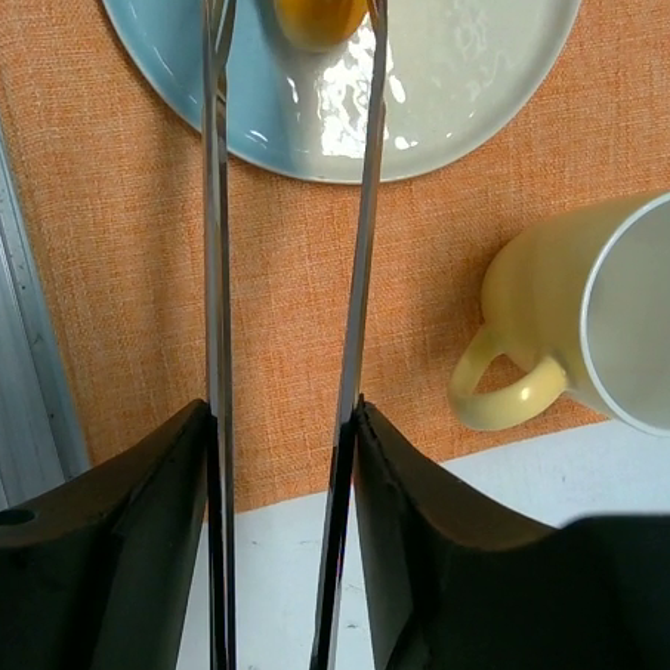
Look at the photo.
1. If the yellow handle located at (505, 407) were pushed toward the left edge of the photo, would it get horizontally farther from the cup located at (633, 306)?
yes
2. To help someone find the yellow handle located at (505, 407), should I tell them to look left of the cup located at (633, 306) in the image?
yes
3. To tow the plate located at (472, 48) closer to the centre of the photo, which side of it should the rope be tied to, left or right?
left
